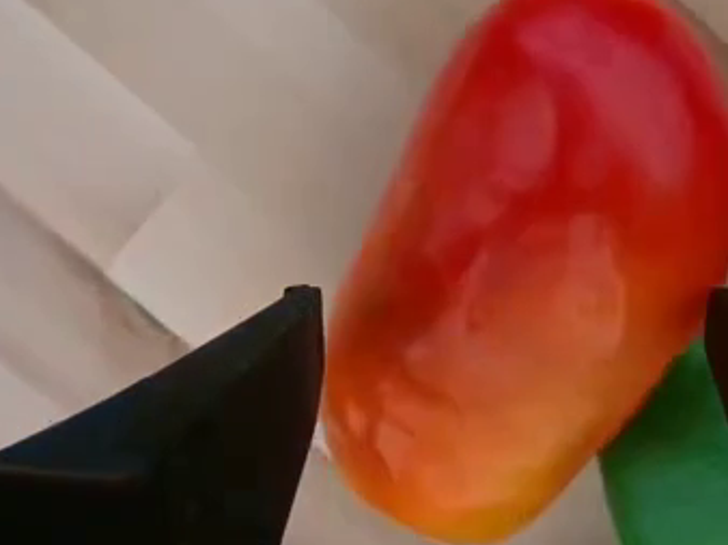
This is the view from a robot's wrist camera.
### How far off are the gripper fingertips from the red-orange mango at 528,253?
Approx. 1.3 centimeters.

